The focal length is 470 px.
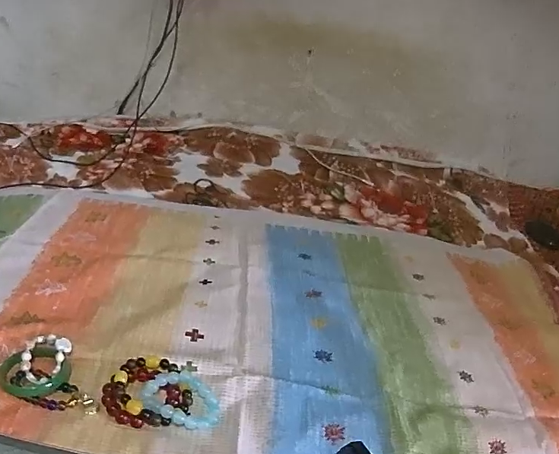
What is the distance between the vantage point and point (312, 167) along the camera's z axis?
1010mm

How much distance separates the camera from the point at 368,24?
1018 millimetres

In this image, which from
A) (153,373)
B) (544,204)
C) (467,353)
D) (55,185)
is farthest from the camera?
(544,204)

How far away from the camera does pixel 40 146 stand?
3.207 feet

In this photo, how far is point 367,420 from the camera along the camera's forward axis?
42.1 cm

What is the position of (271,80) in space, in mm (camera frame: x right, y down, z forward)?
(-3, -346, 1071)

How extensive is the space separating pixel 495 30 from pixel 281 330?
0.957m

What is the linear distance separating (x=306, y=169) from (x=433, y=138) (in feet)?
1.190

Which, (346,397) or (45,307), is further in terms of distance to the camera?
(45,307)

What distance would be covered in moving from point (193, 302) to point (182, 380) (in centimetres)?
14.5

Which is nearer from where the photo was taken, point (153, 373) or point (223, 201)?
point (153, 373)

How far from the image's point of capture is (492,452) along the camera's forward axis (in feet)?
1.340

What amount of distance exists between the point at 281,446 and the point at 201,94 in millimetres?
892

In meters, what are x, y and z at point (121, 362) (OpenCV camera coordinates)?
(-0.156, 0.134, 0.433)

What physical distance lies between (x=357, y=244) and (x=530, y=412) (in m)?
0.408

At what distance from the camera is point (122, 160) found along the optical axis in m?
0.954

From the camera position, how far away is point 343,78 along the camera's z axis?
3.510 ft

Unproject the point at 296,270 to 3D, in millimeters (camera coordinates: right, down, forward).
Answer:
(24, 61, 676)

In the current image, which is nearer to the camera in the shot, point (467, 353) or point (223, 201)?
point (467, 353)

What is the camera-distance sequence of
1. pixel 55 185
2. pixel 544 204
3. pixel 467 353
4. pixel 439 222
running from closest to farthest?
pixel 467 353, pixel 55 185, pixel 439 222, pixel 544 204

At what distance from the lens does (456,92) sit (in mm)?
1071

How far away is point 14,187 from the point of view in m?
0.809

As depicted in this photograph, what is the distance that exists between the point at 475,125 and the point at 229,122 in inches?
24.21
